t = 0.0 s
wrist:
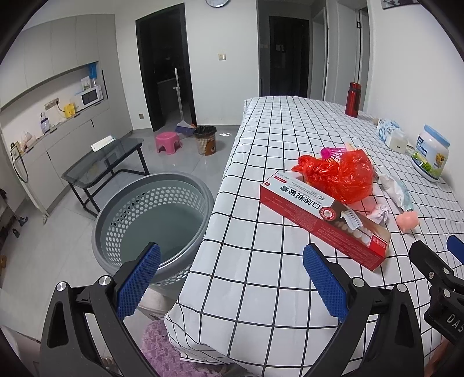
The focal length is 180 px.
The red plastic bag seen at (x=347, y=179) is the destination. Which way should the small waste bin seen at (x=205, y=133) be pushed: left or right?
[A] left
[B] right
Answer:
B
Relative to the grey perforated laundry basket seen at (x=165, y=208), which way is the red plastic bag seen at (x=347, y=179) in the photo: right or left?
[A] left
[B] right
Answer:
B
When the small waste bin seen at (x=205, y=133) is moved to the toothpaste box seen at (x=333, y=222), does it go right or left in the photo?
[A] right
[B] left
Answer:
A
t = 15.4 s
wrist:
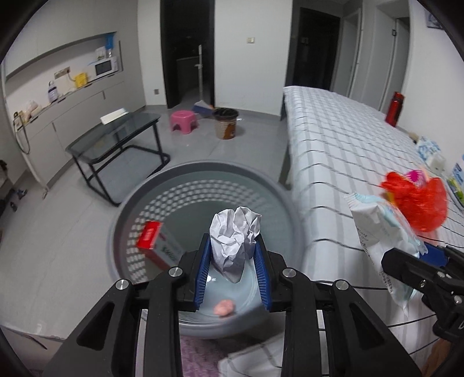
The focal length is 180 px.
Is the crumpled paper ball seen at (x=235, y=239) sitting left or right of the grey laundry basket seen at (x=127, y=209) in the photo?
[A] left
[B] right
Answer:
B
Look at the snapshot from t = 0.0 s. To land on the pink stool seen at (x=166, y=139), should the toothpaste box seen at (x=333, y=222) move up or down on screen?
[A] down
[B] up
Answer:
B
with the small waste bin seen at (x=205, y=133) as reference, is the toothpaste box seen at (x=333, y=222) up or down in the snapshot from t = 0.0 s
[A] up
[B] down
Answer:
B
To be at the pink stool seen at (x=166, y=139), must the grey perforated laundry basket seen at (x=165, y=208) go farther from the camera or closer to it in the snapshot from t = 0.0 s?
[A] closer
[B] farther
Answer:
B
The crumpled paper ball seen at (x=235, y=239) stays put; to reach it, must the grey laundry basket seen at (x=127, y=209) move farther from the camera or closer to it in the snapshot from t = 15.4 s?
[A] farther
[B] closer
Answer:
B
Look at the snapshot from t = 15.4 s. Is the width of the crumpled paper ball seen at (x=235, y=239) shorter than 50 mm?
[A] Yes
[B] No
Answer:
A
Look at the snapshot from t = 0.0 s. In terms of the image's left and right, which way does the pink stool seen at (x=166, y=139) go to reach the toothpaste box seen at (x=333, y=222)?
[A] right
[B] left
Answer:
A
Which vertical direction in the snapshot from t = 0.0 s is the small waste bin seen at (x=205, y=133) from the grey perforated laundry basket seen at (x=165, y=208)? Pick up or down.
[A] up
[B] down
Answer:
A
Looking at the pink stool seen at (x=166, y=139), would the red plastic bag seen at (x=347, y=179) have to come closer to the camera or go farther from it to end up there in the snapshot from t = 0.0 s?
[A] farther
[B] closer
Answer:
A
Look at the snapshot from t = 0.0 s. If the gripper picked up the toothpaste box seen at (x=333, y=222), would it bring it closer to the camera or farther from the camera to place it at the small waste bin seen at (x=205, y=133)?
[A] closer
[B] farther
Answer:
B
